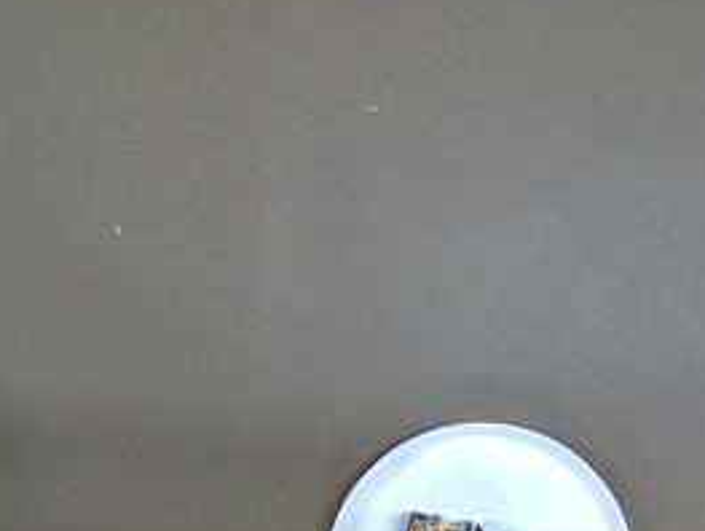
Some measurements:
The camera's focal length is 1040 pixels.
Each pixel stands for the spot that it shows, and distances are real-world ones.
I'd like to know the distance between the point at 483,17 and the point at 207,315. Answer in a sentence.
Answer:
The 3D distance between the point at 483,17 and the point at 207,315 comes to 243 mm.
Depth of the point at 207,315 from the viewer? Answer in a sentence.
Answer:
Seen from the camera, the point at 207,315 lies at a depth of 634 mm.
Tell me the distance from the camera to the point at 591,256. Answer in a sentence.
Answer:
The camera is separated from the point at 591,256 by 624 mm.
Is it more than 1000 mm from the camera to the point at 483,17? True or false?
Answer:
False.
